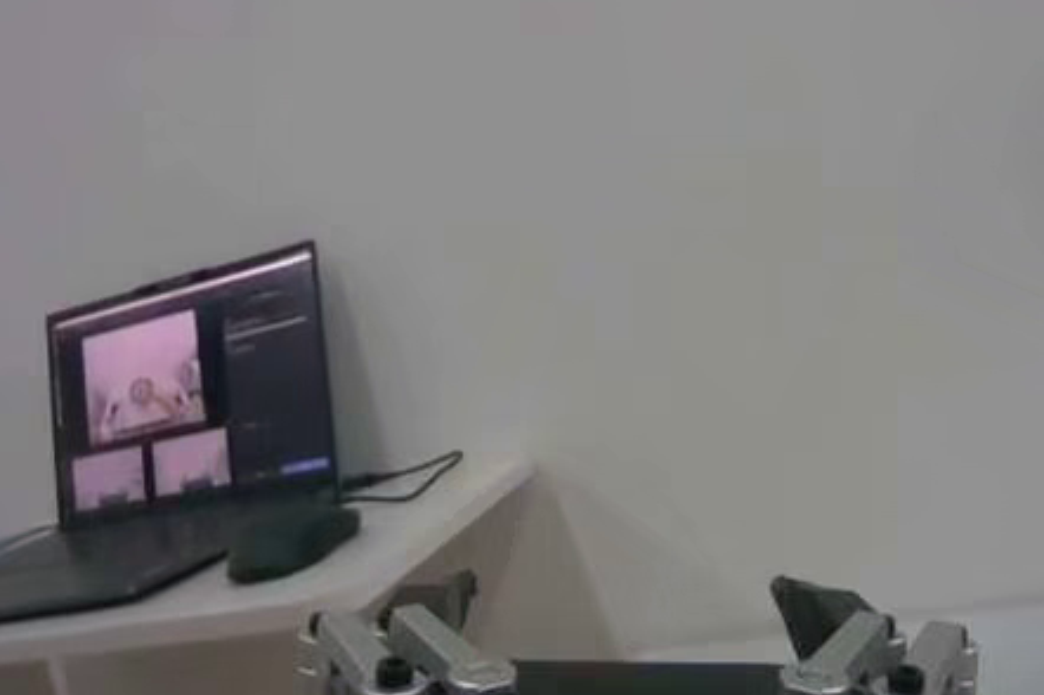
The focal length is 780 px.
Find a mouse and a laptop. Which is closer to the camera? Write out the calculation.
Mouse: at (289, 540), depth ≈ 49.8 cm
Laptop: at (187, 360), depth ≈ 78.8 cm
Depths: 49.8 < 78.8
Closer to the camera: mouse
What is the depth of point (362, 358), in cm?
78.6
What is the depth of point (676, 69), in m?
0.680
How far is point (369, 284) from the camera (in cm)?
77.4
